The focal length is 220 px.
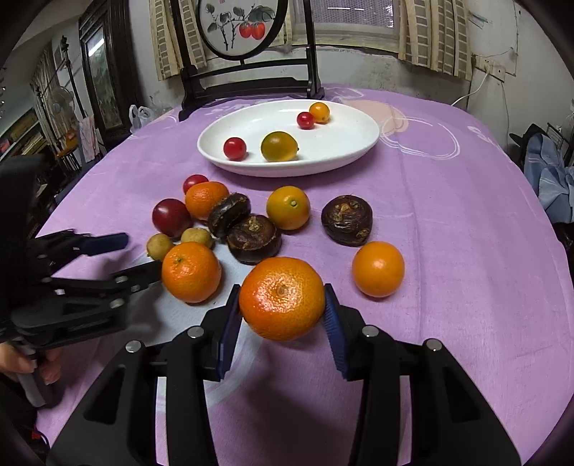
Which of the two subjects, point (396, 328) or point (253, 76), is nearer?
point (396, 328)

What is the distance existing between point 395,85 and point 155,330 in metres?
1.186

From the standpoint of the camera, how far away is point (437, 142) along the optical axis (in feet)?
0.885

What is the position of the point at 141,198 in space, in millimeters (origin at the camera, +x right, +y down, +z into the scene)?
(-198, -50, 258)

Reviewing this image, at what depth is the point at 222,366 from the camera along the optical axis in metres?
0.063

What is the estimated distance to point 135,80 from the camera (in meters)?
1.007

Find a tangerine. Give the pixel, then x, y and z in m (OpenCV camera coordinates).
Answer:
[282,298], at (-0.001, 0.028, 0.096)

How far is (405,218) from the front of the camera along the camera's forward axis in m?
0.188

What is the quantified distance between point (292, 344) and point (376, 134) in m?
0.249

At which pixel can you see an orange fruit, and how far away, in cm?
(377, 269), 12.7 cm

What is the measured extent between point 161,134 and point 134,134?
12.1 cm

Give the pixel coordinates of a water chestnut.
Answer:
(346,219)

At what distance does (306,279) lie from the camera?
102mm

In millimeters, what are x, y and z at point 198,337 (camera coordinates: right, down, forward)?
(-31, 38, 71)

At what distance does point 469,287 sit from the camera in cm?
12.9

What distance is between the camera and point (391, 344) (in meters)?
0.066

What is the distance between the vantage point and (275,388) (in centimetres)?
11.1

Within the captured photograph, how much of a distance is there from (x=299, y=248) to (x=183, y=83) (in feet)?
1.886

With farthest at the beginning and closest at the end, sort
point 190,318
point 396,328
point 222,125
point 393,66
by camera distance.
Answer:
point 393,66 > point 222,125 > point 190,318 > point 396,328

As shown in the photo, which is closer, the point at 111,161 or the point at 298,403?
the point at 298,403
